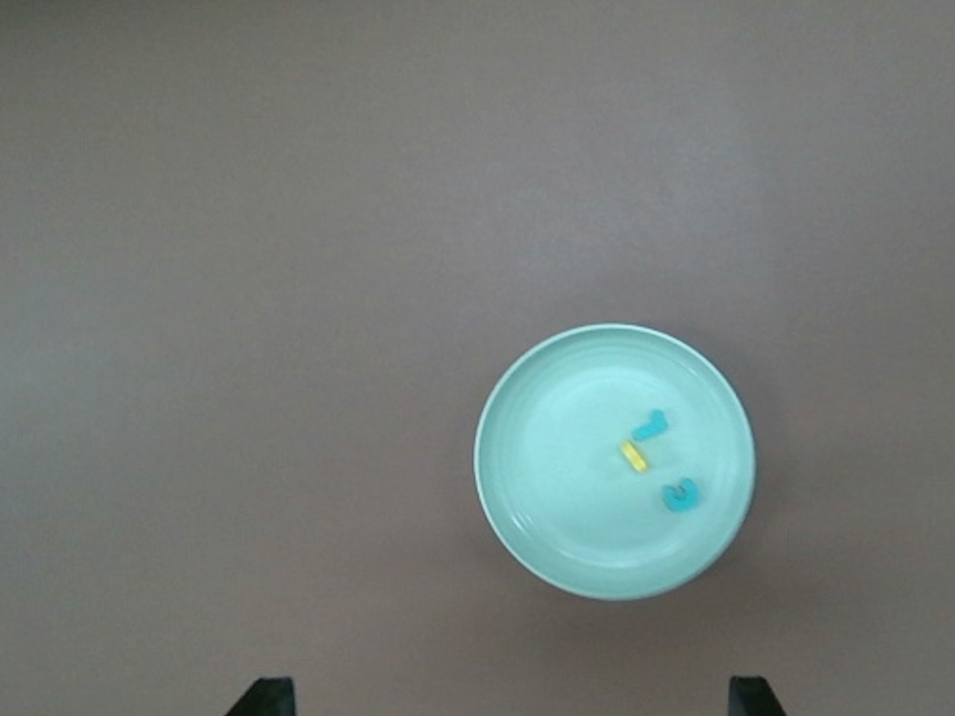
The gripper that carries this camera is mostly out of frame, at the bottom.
Checking: how far is the green plate @ (x=550, y=507) from my camera right now? Reply in plain English.
The green plate @ (x=550, y=507) appears at a camera distance of 21.5 inches.

